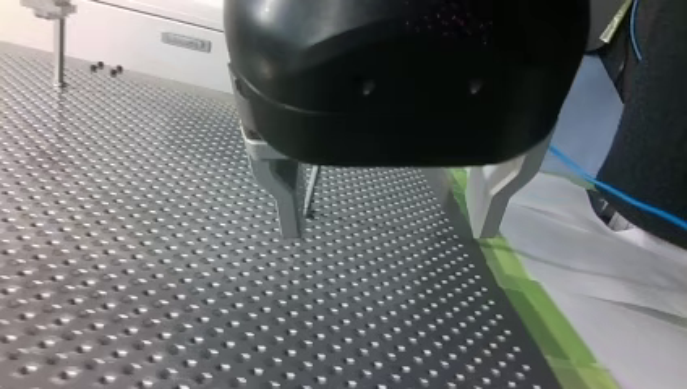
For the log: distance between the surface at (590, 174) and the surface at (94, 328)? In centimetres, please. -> 99.2 centimetres
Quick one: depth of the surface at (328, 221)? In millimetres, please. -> 506 millimetres
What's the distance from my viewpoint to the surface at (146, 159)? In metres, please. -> 0.529 metres
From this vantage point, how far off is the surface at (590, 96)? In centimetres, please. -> 118.9 centimetres
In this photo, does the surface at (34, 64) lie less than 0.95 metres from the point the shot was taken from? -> yes
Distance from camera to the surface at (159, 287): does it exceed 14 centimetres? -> yes
